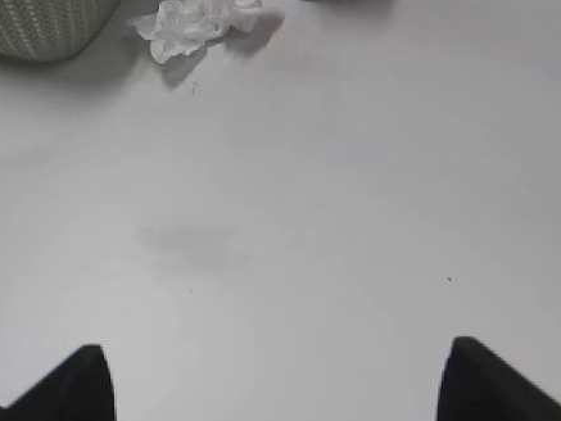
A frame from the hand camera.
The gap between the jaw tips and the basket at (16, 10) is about 0.314 meters.
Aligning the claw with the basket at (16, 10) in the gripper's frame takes 0.139 meters left and 0.055 meters up.
